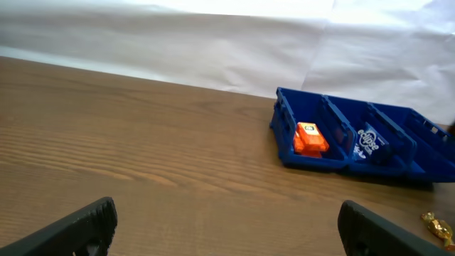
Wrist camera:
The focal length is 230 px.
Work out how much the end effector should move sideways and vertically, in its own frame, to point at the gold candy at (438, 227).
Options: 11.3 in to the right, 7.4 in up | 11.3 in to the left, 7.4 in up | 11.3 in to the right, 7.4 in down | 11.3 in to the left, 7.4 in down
11.3 in to the right, 7.4 in down
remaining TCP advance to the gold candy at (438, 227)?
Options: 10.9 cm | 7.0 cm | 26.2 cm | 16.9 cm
16.9 cm
